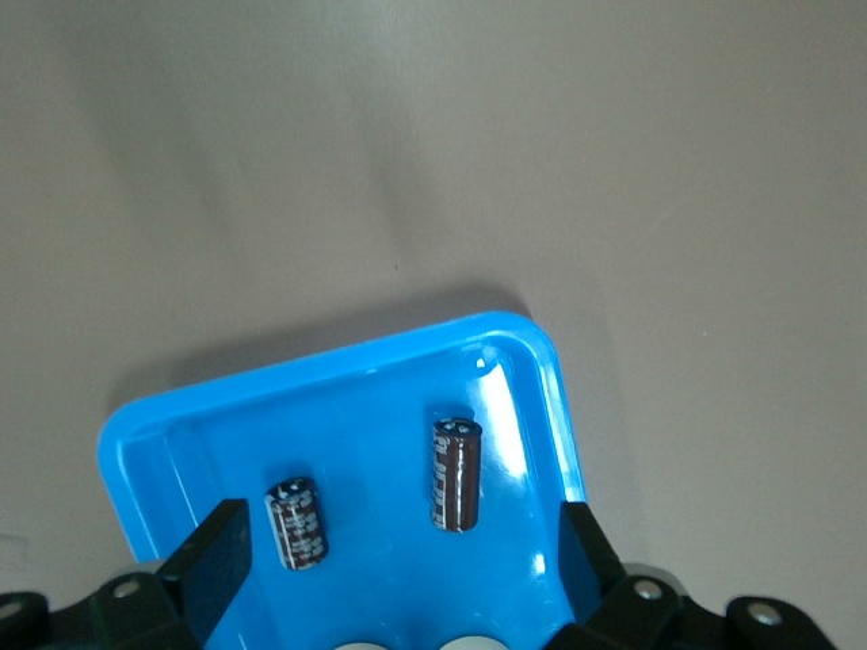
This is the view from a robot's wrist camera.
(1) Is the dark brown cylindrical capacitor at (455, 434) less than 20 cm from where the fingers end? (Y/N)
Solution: Y
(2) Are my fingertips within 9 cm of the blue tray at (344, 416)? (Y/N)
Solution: N
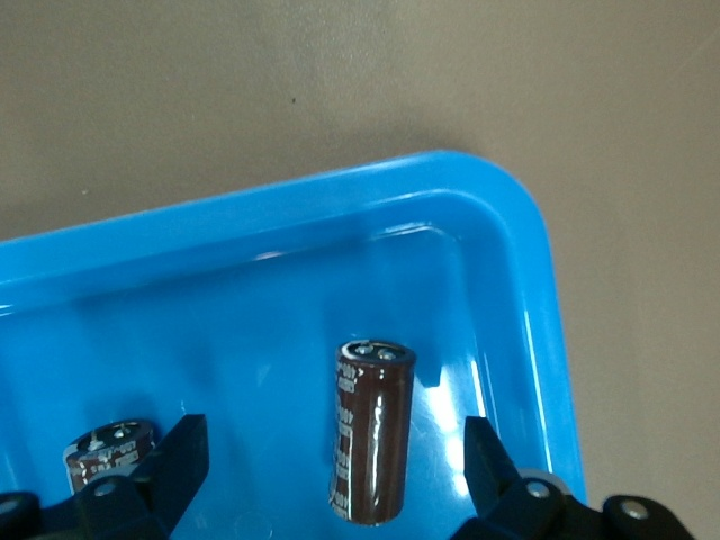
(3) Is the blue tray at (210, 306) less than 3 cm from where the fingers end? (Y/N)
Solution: N
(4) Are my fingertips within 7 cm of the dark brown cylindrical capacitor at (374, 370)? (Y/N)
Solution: Y
